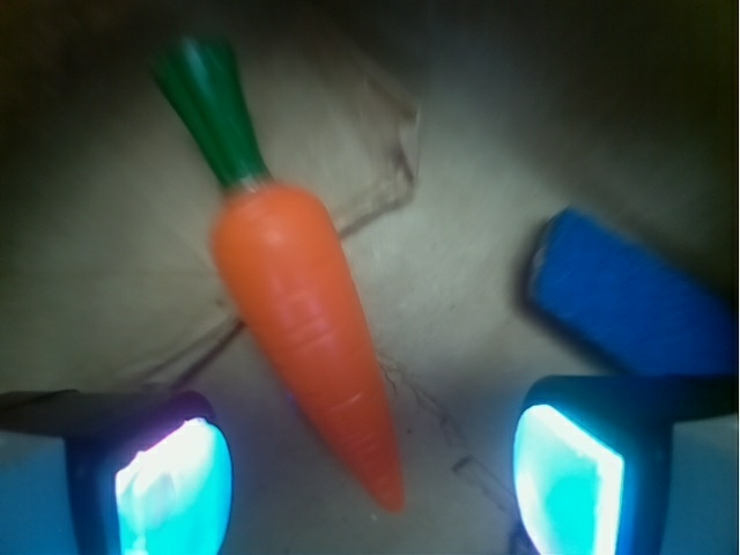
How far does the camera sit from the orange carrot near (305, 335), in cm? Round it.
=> Along the camera's viewing axis, the orange carrot near (305, 335) is 9 centimetres out.
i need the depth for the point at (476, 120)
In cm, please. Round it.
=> The distance from the camera to the point at (476, 120) is 11 centimetres.
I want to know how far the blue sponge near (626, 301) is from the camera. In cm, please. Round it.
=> The camera sees the blue sponge near (626, 301) at a depth of 10 centimetres.
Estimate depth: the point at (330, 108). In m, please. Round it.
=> The depth of the point at (330, 108) is 0.11 metres.
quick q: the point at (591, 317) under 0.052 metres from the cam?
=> no
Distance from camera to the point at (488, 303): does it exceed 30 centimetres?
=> no
